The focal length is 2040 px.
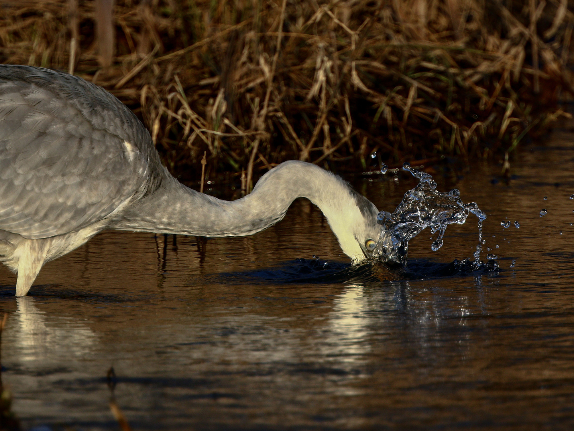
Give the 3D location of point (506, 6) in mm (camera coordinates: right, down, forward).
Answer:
(2258, -2148, 21118)

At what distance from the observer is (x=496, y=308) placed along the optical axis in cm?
949

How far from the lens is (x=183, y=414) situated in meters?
6.95

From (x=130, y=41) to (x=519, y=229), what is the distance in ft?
24.4

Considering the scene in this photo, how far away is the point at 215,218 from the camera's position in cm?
1128

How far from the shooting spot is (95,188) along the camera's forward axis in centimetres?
1072

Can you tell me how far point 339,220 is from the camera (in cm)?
1165

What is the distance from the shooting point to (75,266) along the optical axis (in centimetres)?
1198

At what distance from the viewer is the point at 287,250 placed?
12.2 m

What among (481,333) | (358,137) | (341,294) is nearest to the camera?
(481,333)

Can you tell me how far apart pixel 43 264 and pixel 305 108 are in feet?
18.9

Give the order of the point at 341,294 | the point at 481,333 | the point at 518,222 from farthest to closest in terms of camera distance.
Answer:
the point at 518,222 > the point at 341,294 > the point at 481,333

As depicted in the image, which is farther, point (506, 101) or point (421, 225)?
point (506, 101)

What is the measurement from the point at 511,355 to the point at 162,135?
8.25 metres

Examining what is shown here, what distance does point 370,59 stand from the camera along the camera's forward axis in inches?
707

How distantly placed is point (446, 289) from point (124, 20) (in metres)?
9.51

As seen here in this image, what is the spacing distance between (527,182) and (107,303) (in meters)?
5.77

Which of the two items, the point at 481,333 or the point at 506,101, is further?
the point at 506,101

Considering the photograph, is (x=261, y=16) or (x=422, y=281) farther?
(x=261, y=16)

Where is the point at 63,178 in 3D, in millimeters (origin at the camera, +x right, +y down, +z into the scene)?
(-1171, -194, 10703)

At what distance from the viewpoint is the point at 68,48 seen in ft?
61.1

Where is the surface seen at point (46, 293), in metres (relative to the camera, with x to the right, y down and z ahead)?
(-1.27, 0.41, 10.82)

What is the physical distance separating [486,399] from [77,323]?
2891 mm
